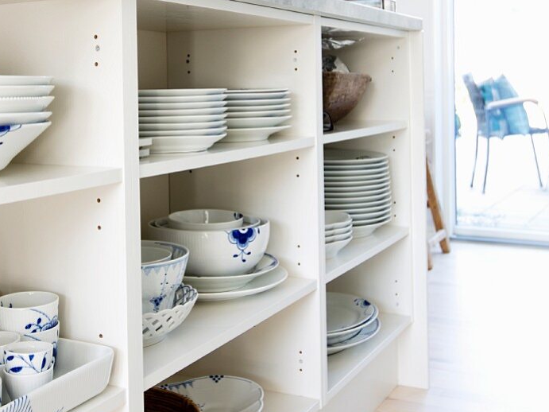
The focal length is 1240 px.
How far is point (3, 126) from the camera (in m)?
1.808
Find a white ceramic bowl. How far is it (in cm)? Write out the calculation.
Position in the image: (218, 246)
Endpoints: (149, 235), (265, 250)
Size in pixels = √((265 - 149)² + (250 - 235)²) = 117 px
Real size ≈ 22.8 cm
Distance = focal length × real size / size in pixels = 1240 × 22.8 / 117 = 241.6 cm
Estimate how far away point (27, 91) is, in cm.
185.1
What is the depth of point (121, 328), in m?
1.951
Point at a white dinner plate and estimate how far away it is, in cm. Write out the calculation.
Position in the image: (249, 288)
Endpoints: (198, 302), (287, 275)
Size in pixels = √((287 - 198)² + (302 - 275)²) = 93 px
Real size ≈ 18.4 cm
Distance = focal length × real size / size in pixels = 1240 × 18.4 / 93 = 245.3 cm
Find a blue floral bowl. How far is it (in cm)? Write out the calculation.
Position in the image: (163, 278)
Endpoints: (146, 313), (179, 245)
Size in pixels = √((179 - 146)² + (313 - 245)²) = 76 px
Real size ≈ 13.4 cm
Distance = focal length × real size / size in pixels = 1240 × 13.4 / 76 = 218.6 cm
